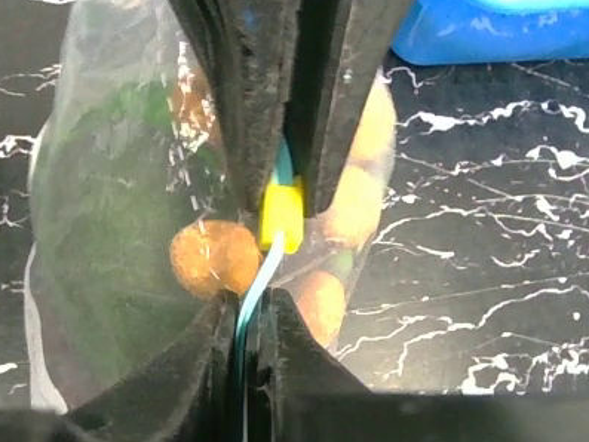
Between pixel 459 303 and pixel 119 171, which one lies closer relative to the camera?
pixel 119 171

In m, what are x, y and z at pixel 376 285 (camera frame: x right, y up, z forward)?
(0.053, -0.042, 0.419)

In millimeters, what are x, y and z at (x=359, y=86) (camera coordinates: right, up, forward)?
(11, 24, 114)

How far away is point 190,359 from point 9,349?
285mm

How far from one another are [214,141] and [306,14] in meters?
0.05

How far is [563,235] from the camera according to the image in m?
0.47

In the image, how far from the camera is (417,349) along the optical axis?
41.4 centimetres

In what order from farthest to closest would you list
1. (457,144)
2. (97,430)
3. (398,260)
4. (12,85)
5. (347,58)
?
(457,144), (398,260), (12,85), (347,58), (97,430)

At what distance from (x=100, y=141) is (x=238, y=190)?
0.06 metres

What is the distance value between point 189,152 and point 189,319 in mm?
47

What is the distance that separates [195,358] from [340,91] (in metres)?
0.05

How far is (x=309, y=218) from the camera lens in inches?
5.32

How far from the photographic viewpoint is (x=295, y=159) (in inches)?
5.11

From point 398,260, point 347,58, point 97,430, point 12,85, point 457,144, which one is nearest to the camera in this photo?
point 97,430

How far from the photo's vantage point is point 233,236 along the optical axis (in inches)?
5.70

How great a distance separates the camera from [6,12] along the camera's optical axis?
40.2 cm

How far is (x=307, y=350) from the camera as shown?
0.337 ft

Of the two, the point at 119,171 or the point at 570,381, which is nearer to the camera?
the point at 119,171

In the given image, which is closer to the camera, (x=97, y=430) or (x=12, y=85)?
(x=97, y=430)

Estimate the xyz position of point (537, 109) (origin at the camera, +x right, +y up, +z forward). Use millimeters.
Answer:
(189, 87, 504)

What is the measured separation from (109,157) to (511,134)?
39.0cm

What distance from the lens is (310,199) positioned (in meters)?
0.13

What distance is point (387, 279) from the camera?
1.387ft
